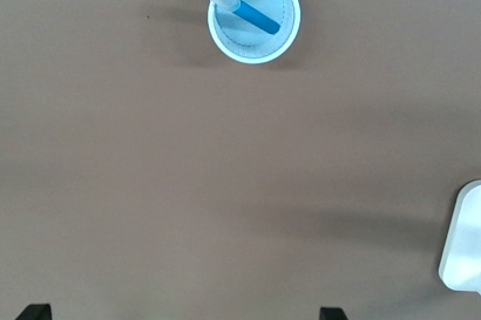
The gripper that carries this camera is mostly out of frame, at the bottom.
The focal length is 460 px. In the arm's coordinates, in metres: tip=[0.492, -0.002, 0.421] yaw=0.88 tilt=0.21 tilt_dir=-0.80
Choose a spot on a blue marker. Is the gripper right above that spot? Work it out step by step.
Blue marker: pixel (252, 14)
Going straight down, the gripper lands at: (215, 91)
Gap right in the image ≈ 0.042 m
Gap up in the image ≈ 0.093 m
Image right, in the arm's axes = (cos(yaw), sin(yaw)) = (cos(0.88), sin(0.88)) = (0.637, 0.771)
Image up, in the arm's axes = (-sin(yaw), cos(yaw)) = (-0.771, 0.637)
Move = gap right · image right + gap up · image up = 0.042 · (0.637, 0.771) + 0.093 · (-0.771, 0.637) = (-0.045, 0.092) m
New position = tip + move = (0.492, -0.002) + (-0.045, 0.092) = (0.447, 0.090) m
Length of the move = √((-0.045)² + 0.092²) = 0.102 m
Lined up (within 0.02 m)? 0.102 ≥ 0.02, so no
